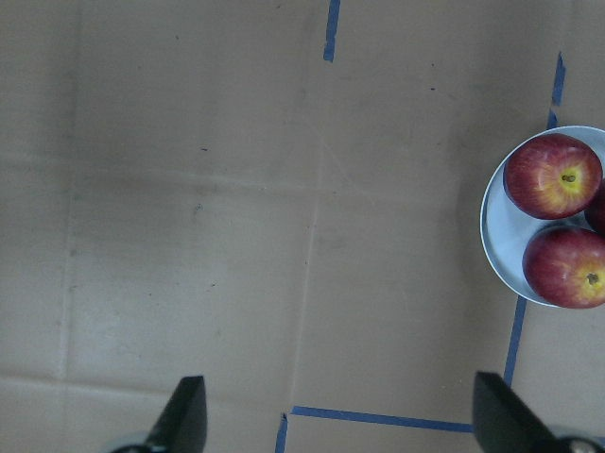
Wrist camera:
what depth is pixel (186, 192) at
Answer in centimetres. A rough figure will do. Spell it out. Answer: forty-five centimetres
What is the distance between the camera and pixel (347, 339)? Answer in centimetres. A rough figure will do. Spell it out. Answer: forty-seven centimetres
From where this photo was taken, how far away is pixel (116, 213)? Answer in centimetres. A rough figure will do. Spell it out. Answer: forty-five centimetres
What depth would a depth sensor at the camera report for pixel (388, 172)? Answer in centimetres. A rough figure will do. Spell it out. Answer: forty-five centimetres
